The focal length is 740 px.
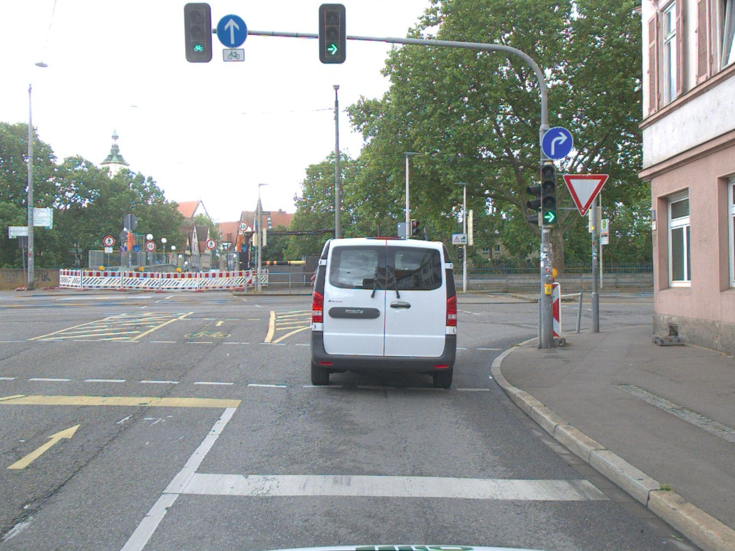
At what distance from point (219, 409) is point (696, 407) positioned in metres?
5.17

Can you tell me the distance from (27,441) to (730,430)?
6281 millimetres

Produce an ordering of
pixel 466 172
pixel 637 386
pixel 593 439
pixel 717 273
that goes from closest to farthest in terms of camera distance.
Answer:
pixel 593 439, pixel 637 386, pixel 717 273, pixel 466 172

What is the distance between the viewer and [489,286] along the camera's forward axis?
39.1 metres

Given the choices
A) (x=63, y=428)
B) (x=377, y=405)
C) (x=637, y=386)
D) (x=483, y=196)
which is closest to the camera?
(x=63, y=428)

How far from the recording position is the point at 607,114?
38805 millimetres

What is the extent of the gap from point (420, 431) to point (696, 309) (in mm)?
8707

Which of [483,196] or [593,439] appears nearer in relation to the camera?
[593,439]

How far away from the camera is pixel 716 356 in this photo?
11934mm

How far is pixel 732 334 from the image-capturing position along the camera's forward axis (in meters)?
12.2

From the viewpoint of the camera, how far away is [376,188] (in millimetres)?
45047

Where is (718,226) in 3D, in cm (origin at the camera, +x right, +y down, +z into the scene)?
(606, -81, 1273)

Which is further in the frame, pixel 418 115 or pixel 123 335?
pixel 418 115

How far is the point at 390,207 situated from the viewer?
44047 millimetres

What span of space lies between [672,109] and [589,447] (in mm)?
10168

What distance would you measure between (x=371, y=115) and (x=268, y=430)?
36783 mm

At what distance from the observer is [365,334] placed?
8.78 metres

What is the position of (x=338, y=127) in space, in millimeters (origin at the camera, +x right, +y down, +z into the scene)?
(-1659, -8072, 42384)

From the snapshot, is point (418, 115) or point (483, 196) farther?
point (483, 196)

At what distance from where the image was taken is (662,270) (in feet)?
50.6

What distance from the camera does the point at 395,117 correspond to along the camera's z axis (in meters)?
39.4

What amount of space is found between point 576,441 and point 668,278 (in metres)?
9.96

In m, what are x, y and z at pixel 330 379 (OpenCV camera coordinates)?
(-0.46, 1.25, 9.42)
